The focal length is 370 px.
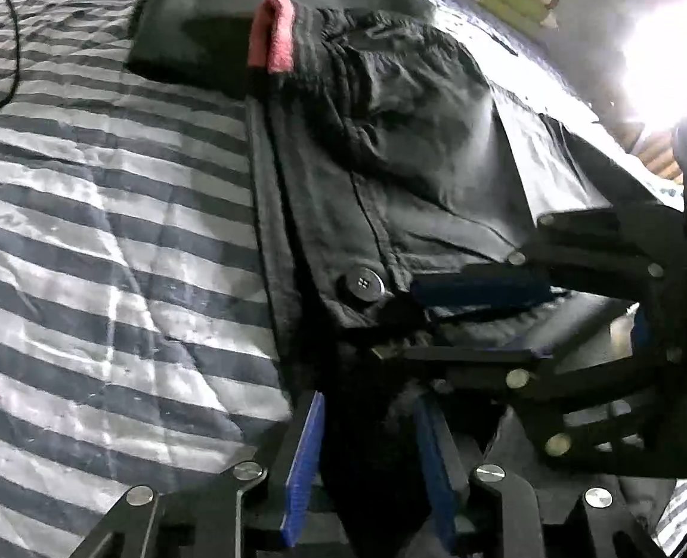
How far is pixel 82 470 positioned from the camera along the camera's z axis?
0.094 metres

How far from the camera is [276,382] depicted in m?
0.143

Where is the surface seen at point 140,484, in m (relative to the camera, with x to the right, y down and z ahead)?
(-0.074, 0.070, 0.102)

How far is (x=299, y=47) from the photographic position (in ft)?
0.675

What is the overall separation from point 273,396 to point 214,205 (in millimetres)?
94

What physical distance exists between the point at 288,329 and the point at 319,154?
0.341ft

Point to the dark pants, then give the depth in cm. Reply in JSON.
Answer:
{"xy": [399, 149], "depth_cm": 22.2}

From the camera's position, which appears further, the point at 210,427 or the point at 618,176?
the point at 618,176

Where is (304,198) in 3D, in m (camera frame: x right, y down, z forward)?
(-0.020, -0.042, 0.189)

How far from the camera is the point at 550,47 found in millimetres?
1070

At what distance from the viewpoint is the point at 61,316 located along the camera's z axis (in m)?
0.116

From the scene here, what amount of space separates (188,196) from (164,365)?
0.082m

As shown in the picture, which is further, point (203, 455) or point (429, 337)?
point (429, 337)

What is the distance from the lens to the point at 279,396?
0.461 feet

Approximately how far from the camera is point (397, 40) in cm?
25.4

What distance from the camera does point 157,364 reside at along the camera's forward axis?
0.126m

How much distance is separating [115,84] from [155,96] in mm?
33

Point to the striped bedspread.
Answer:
[41,257]

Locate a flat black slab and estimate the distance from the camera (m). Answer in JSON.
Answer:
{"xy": [226, 0], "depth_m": 0.205}

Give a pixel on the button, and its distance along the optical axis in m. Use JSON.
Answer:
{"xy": [363, 284], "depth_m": 0.170}

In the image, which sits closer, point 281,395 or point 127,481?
point 127,481
